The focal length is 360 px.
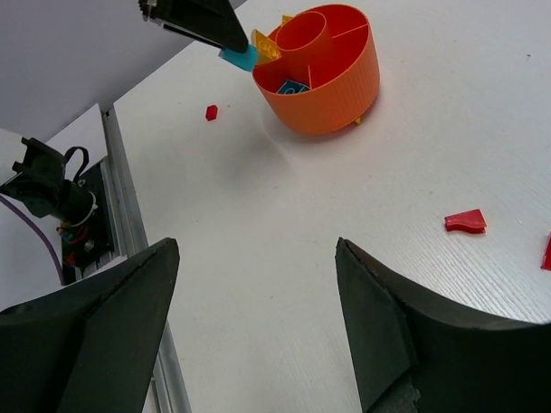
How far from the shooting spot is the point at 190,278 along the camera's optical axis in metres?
0.457

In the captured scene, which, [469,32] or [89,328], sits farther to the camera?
[469,32]

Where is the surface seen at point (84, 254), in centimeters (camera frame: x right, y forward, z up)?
(-30.2, 55.3, -7.6)

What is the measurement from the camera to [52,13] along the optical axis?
64.3 centimetres

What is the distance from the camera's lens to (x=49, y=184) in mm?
496

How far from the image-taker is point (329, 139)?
0.468 meters

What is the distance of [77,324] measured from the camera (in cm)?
7.3

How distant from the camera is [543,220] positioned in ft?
1.057

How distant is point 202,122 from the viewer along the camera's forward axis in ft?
1.958

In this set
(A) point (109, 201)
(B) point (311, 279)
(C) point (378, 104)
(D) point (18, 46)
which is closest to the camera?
(B) point (311, 279)

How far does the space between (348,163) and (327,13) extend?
19.5cm

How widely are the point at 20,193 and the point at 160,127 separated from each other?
9.80 inches

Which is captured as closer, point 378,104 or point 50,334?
point 50,334

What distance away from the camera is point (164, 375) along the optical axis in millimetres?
409

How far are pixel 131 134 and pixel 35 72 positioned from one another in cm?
24.4

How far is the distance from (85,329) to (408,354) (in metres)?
0.069

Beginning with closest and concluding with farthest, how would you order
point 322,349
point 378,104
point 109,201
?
point 322,349
point 378,104
point 109,201

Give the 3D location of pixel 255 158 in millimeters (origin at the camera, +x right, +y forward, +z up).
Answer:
(-28, 506, 68)

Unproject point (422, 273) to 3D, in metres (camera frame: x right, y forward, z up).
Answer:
(0.142, 0.344, -0.065)

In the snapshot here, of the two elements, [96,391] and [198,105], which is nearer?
[96,391]

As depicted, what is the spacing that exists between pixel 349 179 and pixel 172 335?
0.287 metres

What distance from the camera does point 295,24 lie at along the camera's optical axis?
42.4cm

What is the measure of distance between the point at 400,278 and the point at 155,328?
0.083 m
